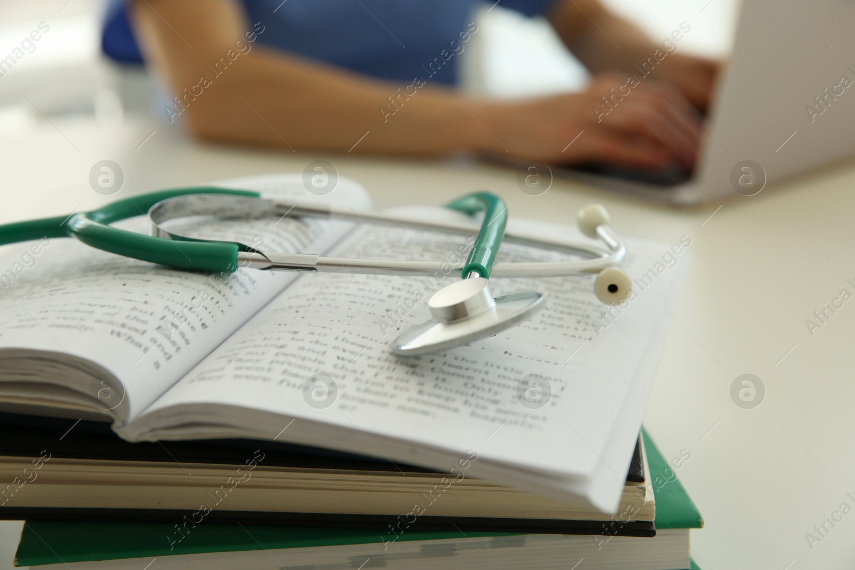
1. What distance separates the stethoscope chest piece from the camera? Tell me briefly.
0.271 meters, roughly.
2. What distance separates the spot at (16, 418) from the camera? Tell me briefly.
0.280 meters, roughly.
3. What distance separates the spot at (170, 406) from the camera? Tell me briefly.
0.264 meters, roughly.
